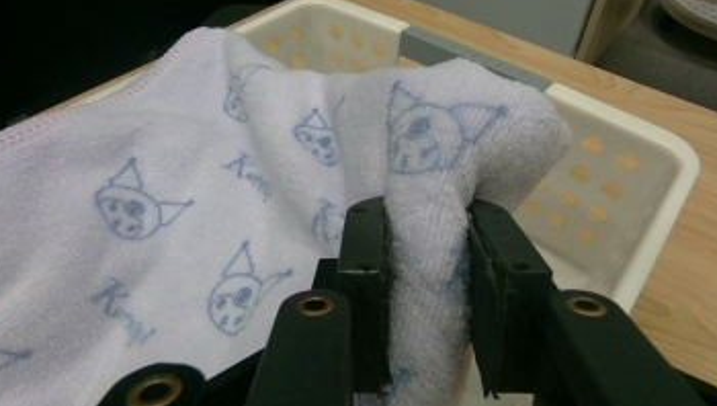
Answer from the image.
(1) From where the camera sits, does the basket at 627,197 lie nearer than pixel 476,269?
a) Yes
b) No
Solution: b)
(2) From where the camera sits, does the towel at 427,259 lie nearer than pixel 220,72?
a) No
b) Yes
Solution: b)
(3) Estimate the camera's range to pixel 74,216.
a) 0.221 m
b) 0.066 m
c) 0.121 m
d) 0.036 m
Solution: c)
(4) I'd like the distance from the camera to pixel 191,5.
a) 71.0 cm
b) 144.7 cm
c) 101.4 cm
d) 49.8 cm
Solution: c)
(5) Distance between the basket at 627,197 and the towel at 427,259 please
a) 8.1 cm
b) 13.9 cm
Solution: b)
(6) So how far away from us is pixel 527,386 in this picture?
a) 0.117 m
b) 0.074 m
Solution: b)
